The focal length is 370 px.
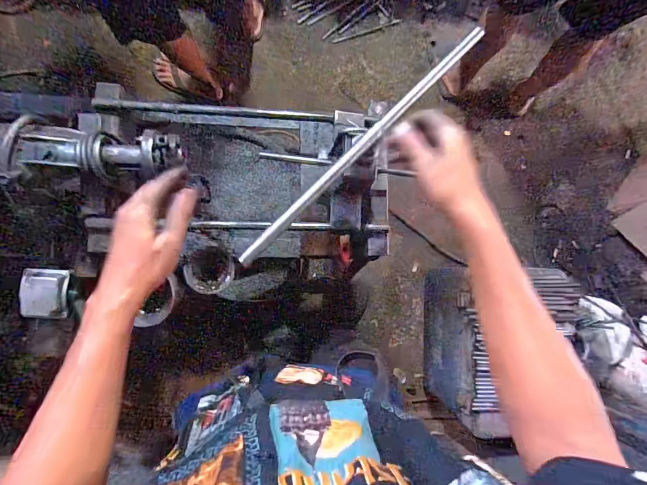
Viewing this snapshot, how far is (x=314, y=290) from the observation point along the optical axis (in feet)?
2.459

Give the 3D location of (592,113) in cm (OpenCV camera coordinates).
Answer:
(116.0, -55.5, 156.2)

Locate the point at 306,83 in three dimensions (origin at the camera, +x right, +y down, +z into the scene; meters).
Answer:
(-0.064, -0.632, 1.464)

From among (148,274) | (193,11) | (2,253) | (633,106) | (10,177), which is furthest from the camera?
(633,106)

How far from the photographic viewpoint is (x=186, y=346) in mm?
673

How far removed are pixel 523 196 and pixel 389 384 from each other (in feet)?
4.049

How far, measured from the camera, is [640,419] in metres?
1.290

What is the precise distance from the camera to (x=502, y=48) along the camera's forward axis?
1.427 m

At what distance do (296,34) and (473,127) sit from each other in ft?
2.720

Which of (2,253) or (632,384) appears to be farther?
(632,384)

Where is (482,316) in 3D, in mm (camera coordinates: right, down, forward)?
(164, 76, 375)

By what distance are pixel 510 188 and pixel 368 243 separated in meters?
1.132

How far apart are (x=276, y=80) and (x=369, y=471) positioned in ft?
4.719

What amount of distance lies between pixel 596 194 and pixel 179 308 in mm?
1702

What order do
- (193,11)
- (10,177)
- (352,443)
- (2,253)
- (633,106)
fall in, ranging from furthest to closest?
(633,106), (193,11), (2,253), (10,177), (352,443)

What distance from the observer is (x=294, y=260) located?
2.439 ft

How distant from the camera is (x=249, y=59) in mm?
1410

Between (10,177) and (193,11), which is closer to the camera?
(10,177)

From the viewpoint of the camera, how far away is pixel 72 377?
1.090 ft

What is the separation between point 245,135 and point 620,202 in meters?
1.559

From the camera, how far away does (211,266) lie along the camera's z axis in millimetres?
691

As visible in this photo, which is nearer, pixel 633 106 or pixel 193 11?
pixel 193 11

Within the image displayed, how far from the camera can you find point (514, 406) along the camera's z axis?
0.342 meters
